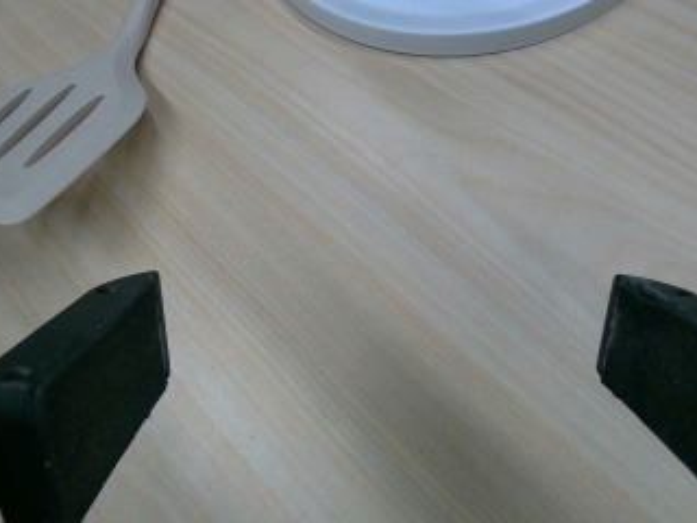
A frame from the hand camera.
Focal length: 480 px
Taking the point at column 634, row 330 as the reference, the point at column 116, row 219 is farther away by 12.2cm.
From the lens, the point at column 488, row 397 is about 16.1cm away.
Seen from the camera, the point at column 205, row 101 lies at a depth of 22.2cm.
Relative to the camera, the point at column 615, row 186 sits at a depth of 18.1cm.
